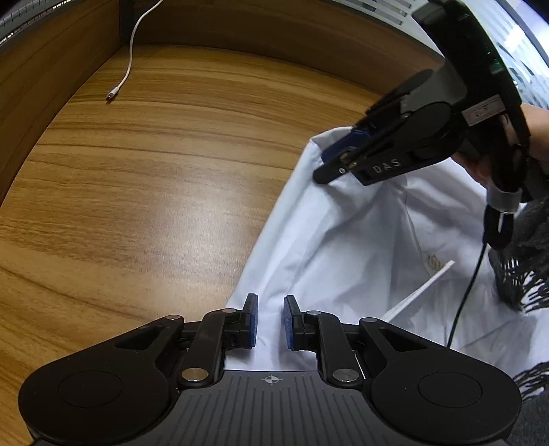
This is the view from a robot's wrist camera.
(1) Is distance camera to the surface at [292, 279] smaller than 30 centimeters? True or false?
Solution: True
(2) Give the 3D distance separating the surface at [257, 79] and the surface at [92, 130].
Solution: ~21.0 centimeters
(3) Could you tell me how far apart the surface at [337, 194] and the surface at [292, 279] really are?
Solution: ~7.7 centimeters
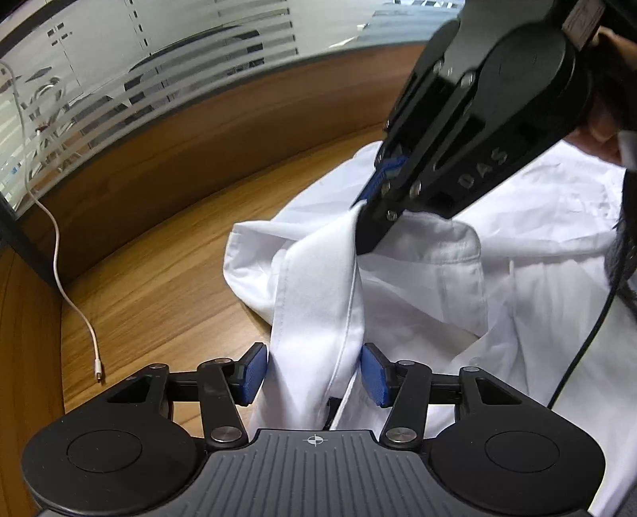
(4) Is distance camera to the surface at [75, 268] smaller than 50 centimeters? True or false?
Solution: True
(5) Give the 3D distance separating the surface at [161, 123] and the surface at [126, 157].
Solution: ~6.1 centimeters
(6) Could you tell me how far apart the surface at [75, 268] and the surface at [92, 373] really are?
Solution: ~17.5 centimeters
